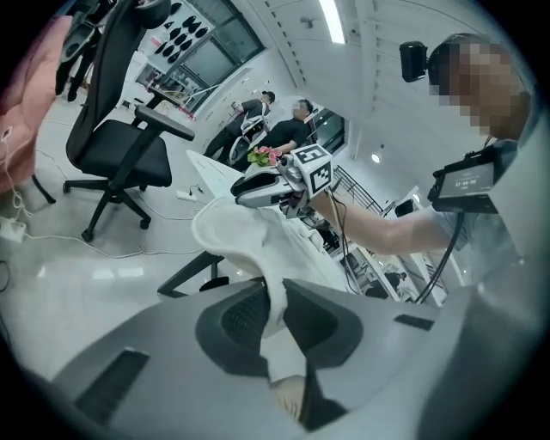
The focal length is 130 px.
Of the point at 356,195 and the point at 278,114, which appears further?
the point at 356,195

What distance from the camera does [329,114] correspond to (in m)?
4.075

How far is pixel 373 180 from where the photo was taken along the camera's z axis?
6058 millimetres

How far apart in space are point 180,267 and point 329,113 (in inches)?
241.85

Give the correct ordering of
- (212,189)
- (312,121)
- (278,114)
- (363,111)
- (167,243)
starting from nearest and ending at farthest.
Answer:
(212,189), (167,243), (363,111), (278,114), (312,121)

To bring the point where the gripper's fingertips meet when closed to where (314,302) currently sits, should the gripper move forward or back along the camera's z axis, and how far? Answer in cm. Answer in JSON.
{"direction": "back", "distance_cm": 4.0}

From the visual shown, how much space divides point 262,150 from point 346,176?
26.158ft

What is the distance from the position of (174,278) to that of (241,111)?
2.480 meters

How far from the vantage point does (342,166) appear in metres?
6.994

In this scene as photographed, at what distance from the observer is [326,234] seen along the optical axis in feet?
9.213

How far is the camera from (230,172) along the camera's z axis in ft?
1.236

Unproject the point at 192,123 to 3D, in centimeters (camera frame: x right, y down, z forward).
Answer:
(-138.7, -160.1, 171.1)

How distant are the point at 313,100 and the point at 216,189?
356.4 centimetres

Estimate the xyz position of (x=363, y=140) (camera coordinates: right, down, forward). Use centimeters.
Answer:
(431.5, -370.1, 499.6)

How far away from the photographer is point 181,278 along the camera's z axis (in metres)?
0.453

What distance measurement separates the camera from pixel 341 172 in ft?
22.959

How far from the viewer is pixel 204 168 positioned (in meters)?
0.247

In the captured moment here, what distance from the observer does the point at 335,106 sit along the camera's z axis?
2056 mm

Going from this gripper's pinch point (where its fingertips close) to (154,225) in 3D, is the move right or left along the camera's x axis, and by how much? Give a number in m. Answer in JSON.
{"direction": "left", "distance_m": 0.868}

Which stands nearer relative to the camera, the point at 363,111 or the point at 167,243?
the point at 167,243

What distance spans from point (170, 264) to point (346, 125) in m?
7.410

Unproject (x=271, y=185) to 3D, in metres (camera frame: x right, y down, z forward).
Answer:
(-0.005, -0.060, 0.238)

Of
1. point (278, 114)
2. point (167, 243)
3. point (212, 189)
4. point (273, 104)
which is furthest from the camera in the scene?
point (278, 114)

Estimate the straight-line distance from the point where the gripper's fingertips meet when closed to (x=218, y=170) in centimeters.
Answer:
30.2

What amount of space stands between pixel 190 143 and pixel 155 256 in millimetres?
2240

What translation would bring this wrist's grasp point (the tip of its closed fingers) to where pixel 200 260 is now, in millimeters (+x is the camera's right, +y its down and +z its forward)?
(-271, 103, 304)

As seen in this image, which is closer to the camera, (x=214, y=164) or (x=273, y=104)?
(x=214, y=164)
